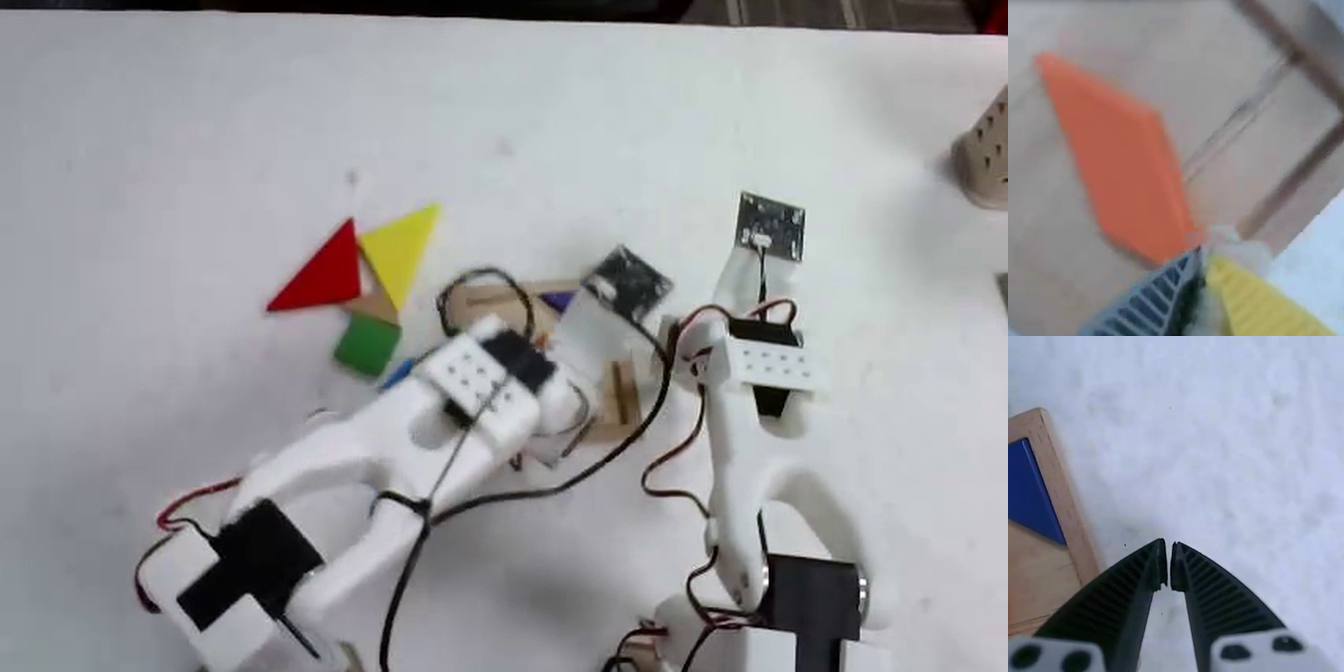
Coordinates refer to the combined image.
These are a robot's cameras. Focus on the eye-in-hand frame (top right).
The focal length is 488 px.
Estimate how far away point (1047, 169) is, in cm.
14.1
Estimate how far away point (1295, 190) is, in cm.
13.5
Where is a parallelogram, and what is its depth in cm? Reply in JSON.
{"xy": [1113, 165], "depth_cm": 12.8}
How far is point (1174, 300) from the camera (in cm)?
10.3
